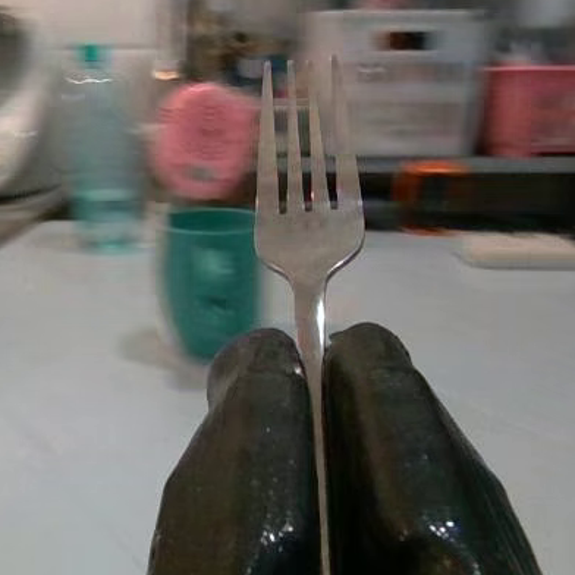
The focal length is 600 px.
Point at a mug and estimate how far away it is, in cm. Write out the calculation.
Location: (209, 266)
Endpoints: (160, 284), (258, 284)
Span in the image = 258 − 160 = 98 px
True span ≈ 6.4 cm
Depth = focal length × true span / span in the image = 600 × 6.4 / 98 = 39.2 cm
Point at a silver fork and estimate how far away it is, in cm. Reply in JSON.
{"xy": [305, 241], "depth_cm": 12.4}
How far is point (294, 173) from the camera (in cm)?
13.4
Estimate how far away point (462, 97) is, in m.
0.819
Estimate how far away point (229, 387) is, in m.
0.079
